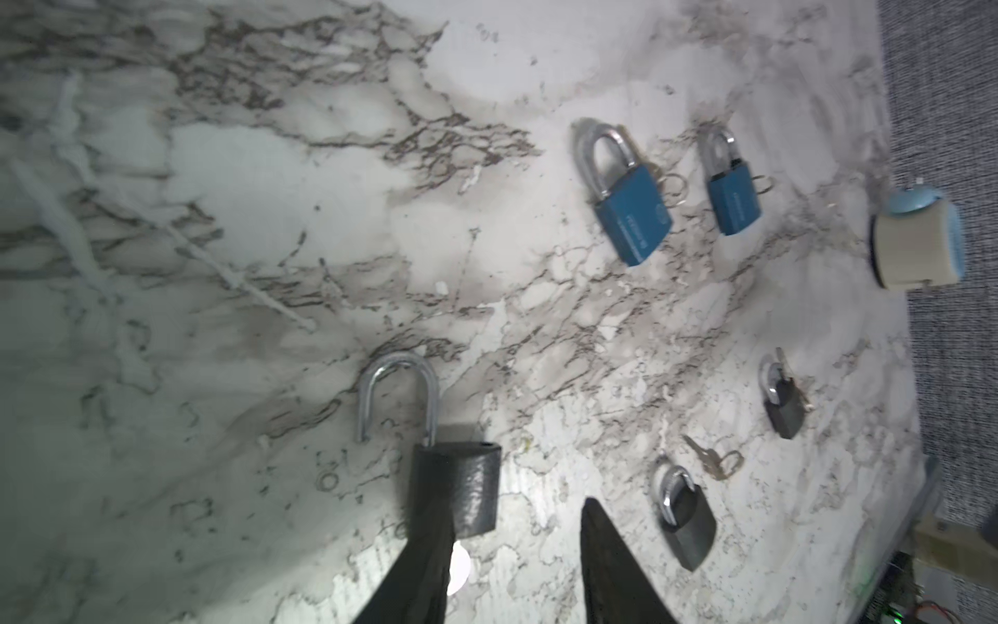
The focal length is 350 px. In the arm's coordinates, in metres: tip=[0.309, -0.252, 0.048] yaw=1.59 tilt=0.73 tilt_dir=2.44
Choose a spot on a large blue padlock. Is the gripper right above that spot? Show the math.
Large blue padlock: pixel (632, 213)
Spot straight below the gripper: (463, 481)
Gap right in the picture ~ 0.084 m
Gap up in the picture ~ 0.102 m
Picture right, in the arm's axes = (cos(yaw), sin(yaw)) = (cos(1.59), sin(1.59)) = (-0.019, 1.000)
Picture up, in the arm's axes = (-sin(yaw), cos(yaw)) = (-1.000, -0.019)
Move = gap right * picture right + gap up * picture up = 0.084 * (-0.019, 1.000) + 0.102 * (-1.000, -0.019) = (-0.104, 0.082) m
New position = tip + move = (0.309, -0.252) + (-0.104, 0.082) = (0.205, -0.170) m
Length of the move = sqrt((-0.104)**2 + 0.082**2) = 0.132 m
Lined up (within 0.02 m)? 0.132 >= 0.02, so no
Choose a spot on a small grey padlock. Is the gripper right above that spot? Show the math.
Small grey padlock: pixel (687, 518)
Spot straight below the gripper: (463, 481)
Gap right in the picture ~ 0.128 m
Gap up in the picture ~ -0.042 m
Picture right, in the arm's axes = (cos(yaw), sin(yaw)) = (cos(1.59), sin(1.59)) = (-0.019, 1.000)
Picture up, in the arm's axes = (-sin(yaw), cos(yaw)) = (-1.000, -0.019)
Move = gap right * picture right + gap up * picture up = 0.128 * (-0.019, 1.000) + (-0.042) * (-1.000, -0.019) = (0.040, 0.129) m
New position = tip + move = (0.309, -0.252) + (0.040, 0.129) = (0.349, -0.123) m
Length of the move = sqrt(0.040**2 + 0.129**2) = 0.135 m
Lined up (within 0.02 m)? 0.135 >= 0.02, so no
